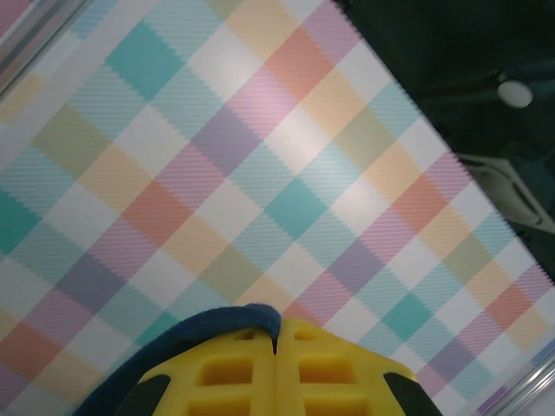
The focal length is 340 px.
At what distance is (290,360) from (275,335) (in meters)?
0.011

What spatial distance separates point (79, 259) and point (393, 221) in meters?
0.582

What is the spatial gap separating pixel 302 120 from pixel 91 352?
576mm

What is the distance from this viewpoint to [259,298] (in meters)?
0.659

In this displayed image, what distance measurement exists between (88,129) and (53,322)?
353 millimetres

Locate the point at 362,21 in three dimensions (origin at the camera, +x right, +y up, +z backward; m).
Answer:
(0.590, 1.239, -2.225)

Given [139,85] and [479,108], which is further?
[479,108]

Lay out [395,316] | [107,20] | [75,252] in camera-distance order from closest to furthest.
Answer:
[107,20]
[75,252]
[395,316]

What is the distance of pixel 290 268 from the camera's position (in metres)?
0.654

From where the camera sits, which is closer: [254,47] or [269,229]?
[254,47]

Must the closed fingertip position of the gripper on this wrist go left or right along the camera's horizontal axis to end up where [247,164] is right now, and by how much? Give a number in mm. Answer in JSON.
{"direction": "left", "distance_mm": 44}

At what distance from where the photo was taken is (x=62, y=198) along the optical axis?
22.12 inches

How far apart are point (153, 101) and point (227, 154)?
0.479ft

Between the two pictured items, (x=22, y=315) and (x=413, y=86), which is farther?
(x=413, y=86)

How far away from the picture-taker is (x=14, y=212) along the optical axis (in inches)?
21.86

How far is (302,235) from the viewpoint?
25.28 inches

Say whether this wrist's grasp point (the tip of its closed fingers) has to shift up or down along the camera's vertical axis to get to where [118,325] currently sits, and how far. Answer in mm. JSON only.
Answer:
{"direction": "down", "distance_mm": 181}

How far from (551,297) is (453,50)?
212.6cm

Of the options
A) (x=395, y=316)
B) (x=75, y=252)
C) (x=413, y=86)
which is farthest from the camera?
(x=413, y=86)

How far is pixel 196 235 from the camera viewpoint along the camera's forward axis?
2.004 ft

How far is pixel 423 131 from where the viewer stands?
2.077 feet

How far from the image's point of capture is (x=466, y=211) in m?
0.687

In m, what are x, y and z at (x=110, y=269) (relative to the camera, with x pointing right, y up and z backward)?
(-0.288, -0.107, -0.602)

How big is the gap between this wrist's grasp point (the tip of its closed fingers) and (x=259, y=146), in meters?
0.519

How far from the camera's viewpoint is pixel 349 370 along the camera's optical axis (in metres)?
0.068

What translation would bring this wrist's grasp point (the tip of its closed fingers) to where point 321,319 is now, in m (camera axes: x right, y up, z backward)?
(0.098, -0.189, -0.599)

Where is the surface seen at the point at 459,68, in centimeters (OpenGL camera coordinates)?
(131.5, 98.9, -237.5)
